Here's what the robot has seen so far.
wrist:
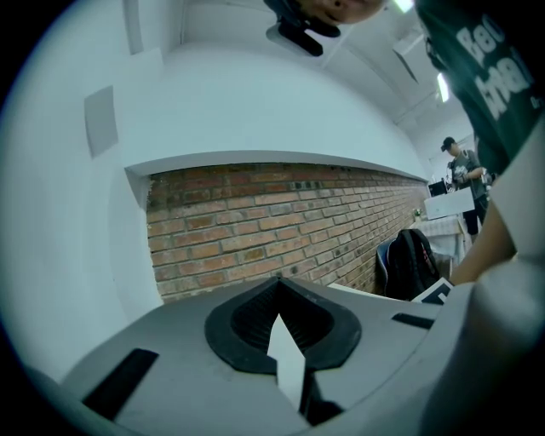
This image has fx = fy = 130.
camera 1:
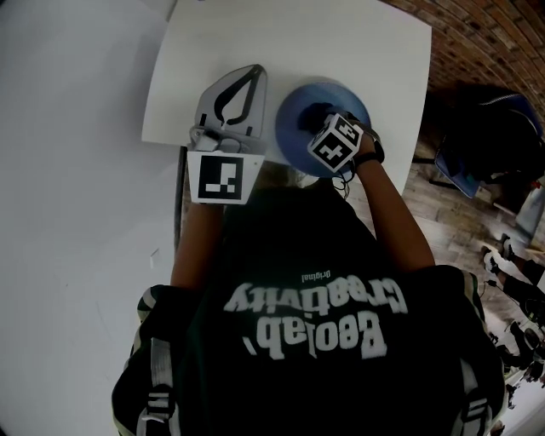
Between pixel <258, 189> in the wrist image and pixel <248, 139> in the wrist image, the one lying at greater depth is pixel <258, 189> in the wrist image.
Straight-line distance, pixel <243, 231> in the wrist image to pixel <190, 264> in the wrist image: 0.244 m.
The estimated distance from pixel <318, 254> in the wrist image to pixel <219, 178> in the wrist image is 0.590 m.
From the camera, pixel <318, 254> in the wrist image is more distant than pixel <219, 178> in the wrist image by 0.086 m.
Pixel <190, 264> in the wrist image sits 0.420 m from the camera.
